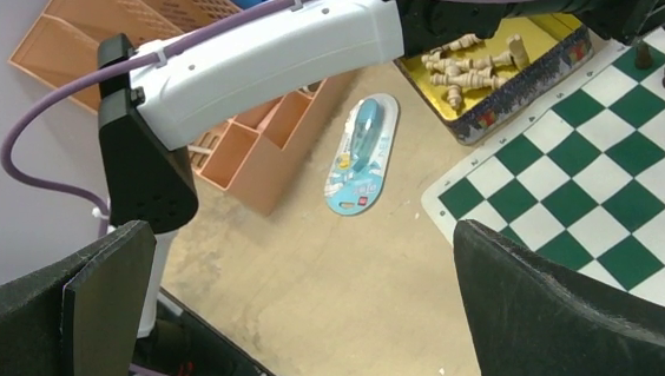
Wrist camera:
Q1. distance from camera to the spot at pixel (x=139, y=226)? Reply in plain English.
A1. From where the picture was taken, the spot at pixel (x=139, y=226) is about 13.8 centimeters away.

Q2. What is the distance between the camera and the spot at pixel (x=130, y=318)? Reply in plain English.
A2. The image puts the spot at pixel (x=130, y=318) at a depth of 12.8 centimeters.

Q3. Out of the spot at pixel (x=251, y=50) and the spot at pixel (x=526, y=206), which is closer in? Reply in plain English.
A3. Comparing how far the spot at pixel (x=251, y=50) and the spot at pixel (x=526, y=206) are from the camera, the nearer is the spot at pixel (x=251, y=50).

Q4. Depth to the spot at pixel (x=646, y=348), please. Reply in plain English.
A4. In camera coordinates, the spot at pixel (x=646, y=348) has a depth of 6.7 centimeters.

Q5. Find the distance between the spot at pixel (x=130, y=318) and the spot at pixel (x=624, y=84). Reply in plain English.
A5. The spot at pixel (x=130, y=318) and the spot at pixel (x=624, y=84) are 53.5 centimeters apart.

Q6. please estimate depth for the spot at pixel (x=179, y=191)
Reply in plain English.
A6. The image puts the spot at pixel (x=179, y=191) at a depth of 36.7 centimeters.

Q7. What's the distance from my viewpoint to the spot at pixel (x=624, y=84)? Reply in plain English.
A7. The spot at pixel (x=624, y=84) appears at a camera distance of 51.7 centimeters.

